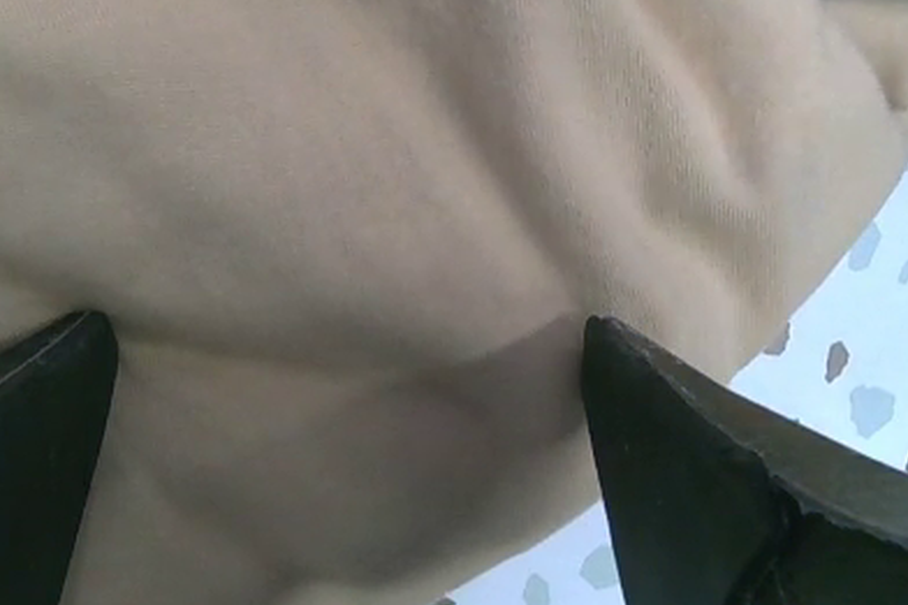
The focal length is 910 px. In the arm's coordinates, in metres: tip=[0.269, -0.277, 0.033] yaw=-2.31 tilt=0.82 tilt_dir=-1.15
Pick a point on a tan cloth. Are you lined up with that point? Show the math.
Tan cloth: pixel (320, 1)
Spot straight below the gripper: (334, 330)
Offset right in the picture ≈ -0.002 m
Offset up in the picture ≈ 0.055 m
Picture right, in the arm's axes = (cos(yaw), sin(yaw)) = (cos(-2.31), sin(-2.31)) = (-0.674, -0.739)
Picture up, in the arm's axes = (-sin(yaw), cos(yaw)) = (0.739, -0.674)
Move = offset right × picture right + offset up × picture up = -0.002 × (-0.674, -0.739) + 0.055 × (0.739, -0.674) = (0.042, -0.036) m
Target = tip + move = (0.269, -0.277) + (0.042, -0.036) = (0.311, -0.313) m
Distance to move = √(0.042² + (-0.036)²) = 0.055 m
Lined up (within 0.02 m)? 0.055 ≥ 0.02, so no
